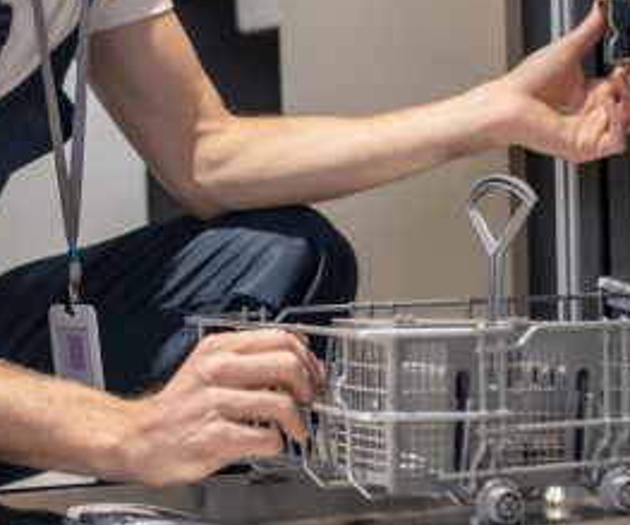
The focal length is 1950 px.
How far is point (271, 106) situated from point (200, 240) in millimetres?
1072

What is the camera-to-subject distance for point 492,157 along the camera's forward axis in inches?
67.3

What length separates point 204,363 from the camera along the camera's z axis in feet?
3.93

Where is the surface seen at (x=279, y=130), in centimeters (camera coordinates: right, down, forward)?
(-3, -12, 175)

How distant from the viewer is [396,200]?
188 cm

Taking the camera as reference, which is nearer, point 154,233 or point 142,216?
point 154,233

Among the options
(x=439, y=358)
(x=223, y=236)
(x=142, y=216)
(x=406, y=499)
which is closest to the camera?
(x=439, y=358)

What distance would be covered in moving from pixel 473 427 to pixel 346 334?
121mm

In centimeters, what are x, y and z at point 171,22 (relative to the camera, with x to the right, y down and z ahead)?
(-13, -22, 180)

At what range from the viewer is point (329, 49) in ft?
6.45

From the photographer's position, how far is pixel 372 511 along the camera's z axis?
140cm

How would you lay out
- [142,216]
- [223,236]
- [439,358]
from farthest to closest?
[142,216] > [223,236] > [439,358]

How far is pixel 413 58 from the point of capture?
6.04ft

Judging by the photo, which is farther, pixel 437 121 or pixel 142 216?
pixel 142 216

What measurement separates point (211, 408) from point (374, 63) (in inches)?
30.3

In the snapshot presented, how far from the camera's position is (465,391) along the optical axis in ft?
4.03

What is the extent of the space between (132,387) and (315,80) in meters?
0.47

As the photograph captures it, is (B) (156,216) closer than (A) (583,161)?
No

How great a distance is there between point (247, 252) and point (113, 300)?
134 mm

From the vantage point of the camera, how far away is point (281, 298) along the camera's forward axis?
63.9 inches

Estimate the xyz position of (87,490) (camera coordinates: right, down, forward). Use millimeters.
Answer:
(-167, 167, 1419)

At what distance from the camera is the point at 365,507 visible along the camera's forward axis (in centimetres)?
142

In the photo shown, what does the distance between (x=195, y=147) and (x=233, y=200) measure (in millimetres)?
64
